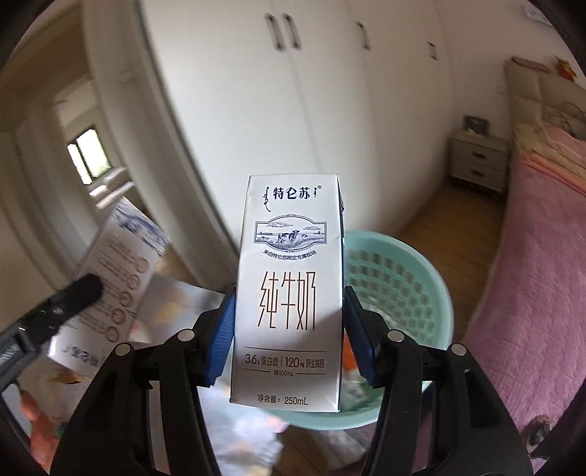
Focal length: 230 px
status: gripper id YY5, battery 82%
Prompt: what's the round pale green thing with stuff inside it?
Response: it's a basket or tub.

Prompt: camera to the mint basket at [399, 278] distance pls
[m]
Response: 0.293 meters

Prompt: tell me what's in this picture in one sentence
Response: a black gripper is holding up a white carton with chinese writing in a bedroom, with a round container, a bed and white cupboards behind it.

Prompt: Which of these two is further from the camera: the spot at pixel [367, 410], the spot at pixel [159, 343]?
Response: the spot at pixel [159, 343]

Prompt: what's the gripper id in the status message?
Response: the gripper id is YY5.

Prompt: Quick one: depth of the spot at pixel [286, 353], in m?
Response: 0.089 meters

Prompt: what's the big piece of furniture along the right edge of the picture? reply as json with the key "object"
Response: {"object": "bed"}

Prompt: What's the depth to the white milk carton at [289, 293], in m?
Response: 0.097 meters

